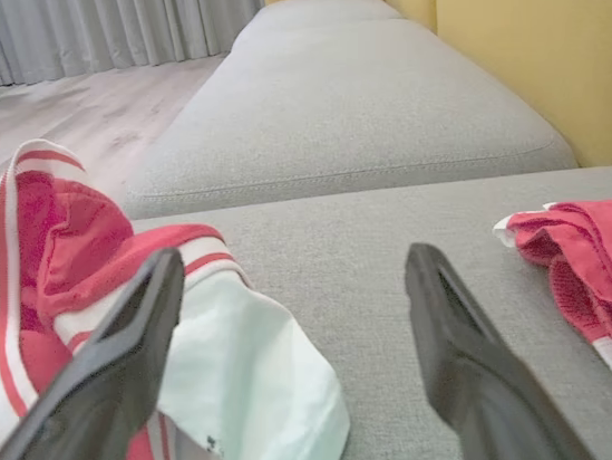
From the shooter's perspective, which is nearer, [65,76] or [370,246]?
[370,246]

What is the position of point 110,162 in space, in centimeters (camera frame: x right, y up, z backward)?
(-67.2, 23.3, -186.5)

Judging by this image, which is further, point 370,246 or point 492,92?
point 492,92

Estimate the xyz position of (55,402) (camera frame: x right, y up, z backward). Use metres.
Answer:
(-0.033, -0.023, -0.072)

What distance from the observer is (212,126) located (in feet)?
2.453

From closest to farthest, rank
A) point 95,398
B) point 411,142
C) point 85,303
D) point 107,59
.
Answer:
point 95,398 → point 85,303 → point 411,142 → point 107,59

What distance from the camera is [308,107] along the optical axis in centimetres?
74.6

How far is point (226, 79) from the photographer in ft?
3.348

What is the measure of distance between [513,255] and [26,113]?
119.02 inches

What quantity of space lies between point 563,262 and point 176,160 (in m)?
0.508

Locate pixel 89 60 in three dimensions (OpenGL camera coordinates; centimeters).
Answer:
(-149.6, 117.0, -372.3)

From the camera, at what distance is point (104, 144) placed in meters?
2.093

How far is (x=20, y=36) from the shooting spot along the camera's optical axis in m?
3.662

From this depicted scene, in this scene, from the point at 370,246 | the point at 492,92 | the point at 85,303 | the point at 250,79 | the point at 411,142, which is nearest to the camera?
the point at 85,303

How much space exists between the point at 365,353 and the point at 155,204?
0.425m

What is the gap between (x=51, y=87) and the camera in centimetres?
344.6

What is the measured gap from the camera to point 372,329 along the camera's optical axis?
0.283 m

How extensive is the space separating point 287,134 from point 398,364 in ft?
1.520

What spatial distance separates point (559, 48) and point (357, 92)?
26.5cm

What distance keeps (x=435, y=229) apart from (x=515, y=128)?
335 millimetres

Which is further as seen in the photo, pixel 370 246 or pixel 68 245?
pixel 370 246

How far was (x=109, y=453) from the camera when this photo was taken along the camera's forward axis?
0.073 m

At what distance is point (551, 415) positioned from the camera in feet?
0.236
